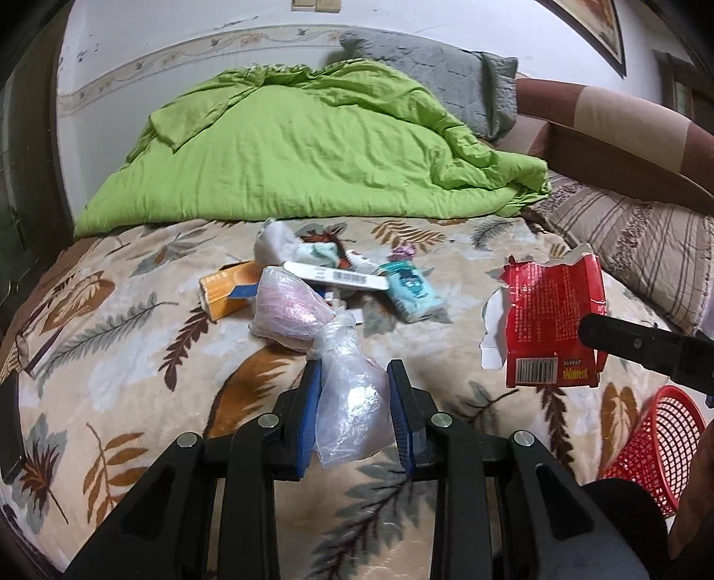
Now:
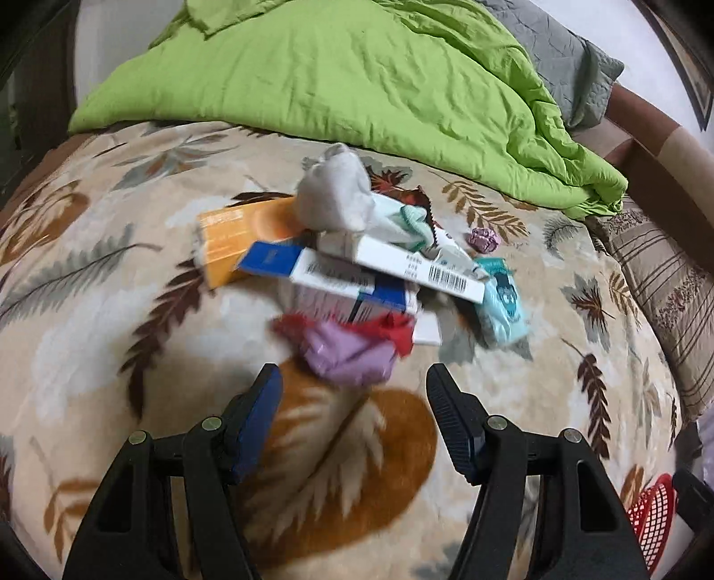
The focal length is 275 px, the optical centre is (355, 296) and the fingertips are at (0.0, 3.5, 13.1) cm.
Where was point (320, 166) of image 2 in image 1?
[262, 233]
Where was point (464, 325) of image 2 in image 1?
[385, 311]
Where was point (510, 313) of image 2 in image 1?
[416, 292]
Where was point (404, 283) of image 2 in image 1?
[325, 287]
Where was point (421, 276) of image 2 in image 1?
[327, 278]
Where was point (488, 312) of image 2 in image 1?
[397, 296]
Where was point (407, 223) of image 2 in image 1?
[316, 252]
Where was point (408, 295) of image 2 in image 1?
[327, 293]
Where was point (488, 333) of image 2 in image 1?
[401, 310]
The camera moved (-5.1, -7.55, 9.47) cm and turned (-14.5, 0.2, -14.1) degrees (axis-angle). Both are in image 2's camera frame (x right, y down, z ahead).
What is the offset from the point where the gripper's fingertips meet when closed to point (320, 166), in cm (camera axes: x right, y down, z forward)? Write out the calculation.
Match in image 1: (262, 233)
Lens distortion: too large to triangulate
Depth by eye ≈ 14.6 cm
Right of the camera ≈ -2.0 cm
Down from the camera ≈ -7.6 cm
From the fingertips = (right, down, depth) - fingertips = (-2.0, -7.6, 14.6) - (0.0, 3.5, 13.1) = (-2.0, -11.1, 1.5) cm
Would the fingertips close on that exact spot? no
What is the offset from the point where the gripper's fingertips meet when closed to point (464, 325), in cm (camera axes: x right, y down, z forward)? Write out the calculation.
Match in image 1: (385, 311)
Lens distortion: small
Corrected for the turn = (385, 311) rotated by (14.5, -0.2, 14.1) degrees = (388, 248)
Parallax in y = 248 - 325 = -77 px
Pixels from centre = 248 - 296 = -48 px
Depth = (focal length * move down - pixels from centre * move ahead) / parallax = (275 * (-7.55) - (-48) * 9.47) / (-77) = (-2076.25 - (-454.56)) / (-77) = -1621.69 / (-77) = 21.1 cm
Right of the camera ≈ 8.8 cm
Down from the camera ≈ 2.3 cm
From the fingertips = (right, down, depth) - fingertips = (8.8, 2.3, 21.1) - (0.0, 3.5, 13.1) = (8.8, -1.2, 8.0) cm
Would the fingertips close on that exact spot? no
